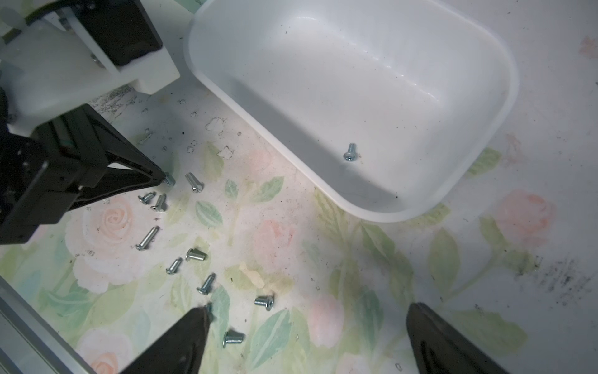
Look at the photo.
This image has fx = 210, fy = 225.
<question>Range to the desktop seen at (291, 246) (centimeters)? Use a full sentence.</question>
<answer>In this image, the depth of the desktop seen at (291, 246) is roughly 20.3 centimeters.</answer>
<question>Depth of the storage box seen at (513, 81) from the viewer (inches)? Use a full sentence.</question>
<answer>In this image, the depth of the storage box seen at (513, 81) is roughly 5.7 inches.</answer>
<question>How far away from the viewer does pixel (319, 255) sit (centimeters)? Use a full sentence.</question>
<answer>Pixel (319, 255) appears at a camera distance of 19.8 centimeters.</answer>
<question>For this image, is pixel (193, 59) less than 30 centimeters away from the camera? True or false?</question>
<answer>true</answer>
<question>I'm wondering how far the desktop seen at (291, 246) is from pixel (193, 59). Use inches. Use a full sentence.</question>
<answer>The segment joining pixel (193, 59) and the desktop seen at (291, 246) has a length of 6.9 inches.</answer>
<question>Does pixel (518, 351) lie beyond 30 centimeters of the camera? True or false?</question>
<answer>false</answer>
